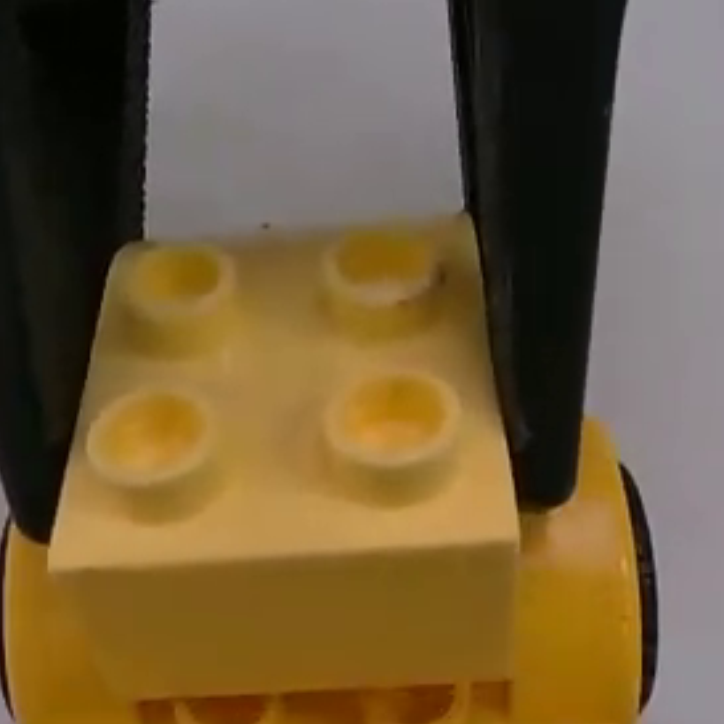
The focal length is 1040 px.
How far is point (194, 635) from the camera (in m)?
0.079
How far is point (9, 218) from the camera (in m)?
0.074
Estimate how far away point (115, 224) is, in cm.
10.4
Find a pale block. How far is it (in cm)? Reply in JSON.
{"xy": [287, 603], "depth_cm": 7.7}
